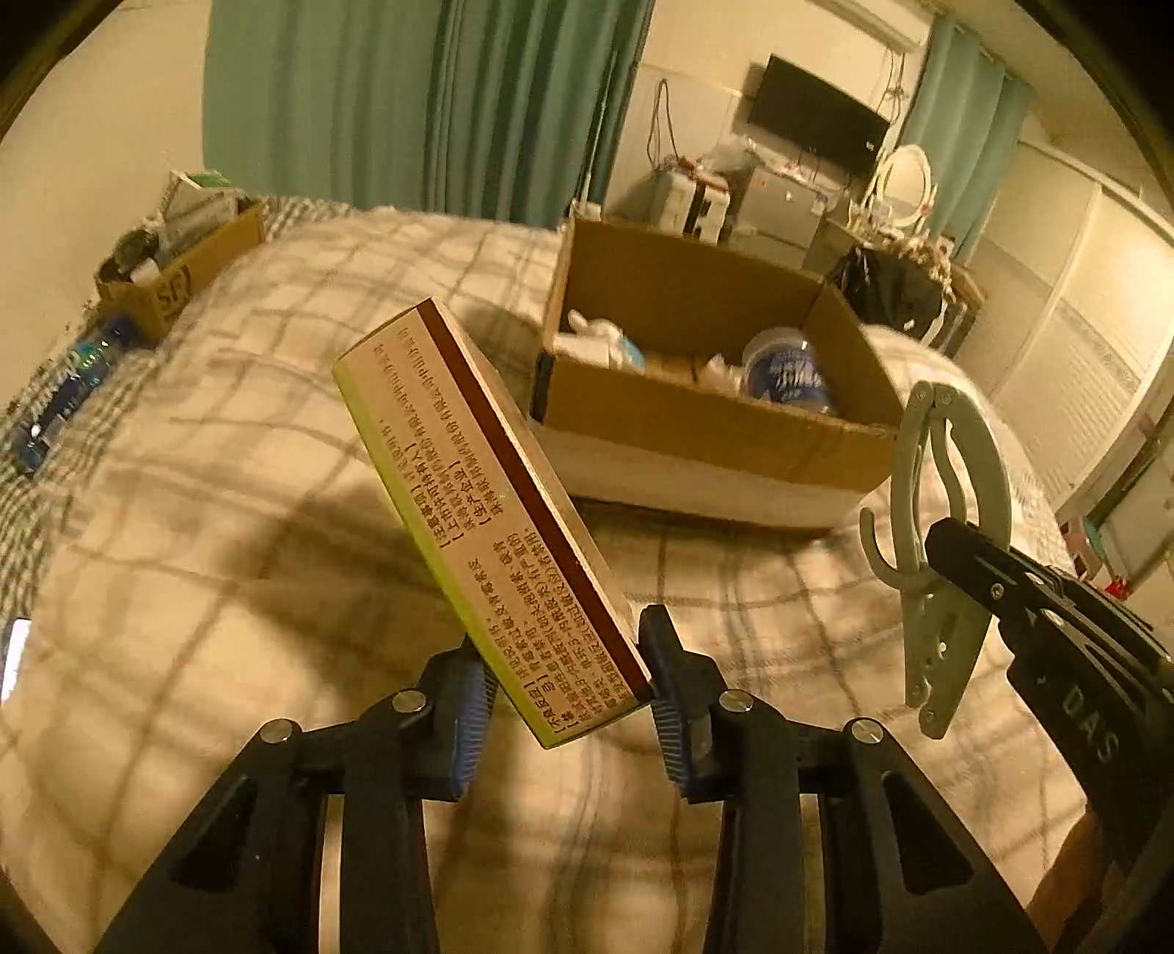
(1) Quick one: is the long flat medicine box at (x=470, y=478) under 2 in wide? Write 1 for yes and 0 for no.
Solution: 1
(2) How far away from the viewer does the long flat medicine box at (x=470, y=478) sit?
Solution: I'd estimate 3.5 in.
